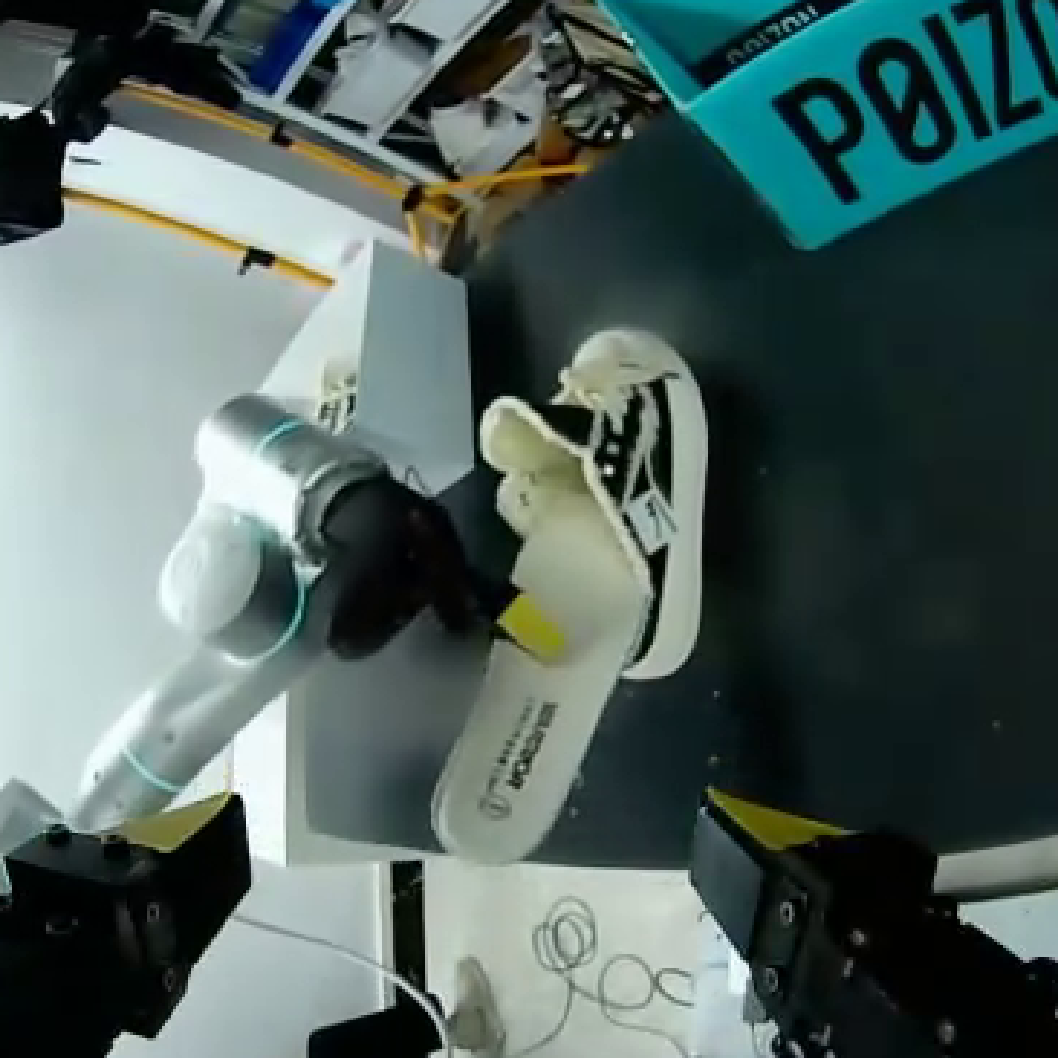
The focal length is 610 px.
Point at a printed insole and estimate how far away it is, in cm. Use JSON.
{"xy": [513, 764], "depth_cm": 32.2}
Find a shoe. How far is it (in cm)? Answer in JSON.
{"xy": [622, 432], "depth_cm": 37.0}
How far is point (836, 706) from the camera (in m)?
0.292
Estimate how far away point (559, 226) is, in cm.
58.2
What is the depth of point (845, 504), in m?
0.307
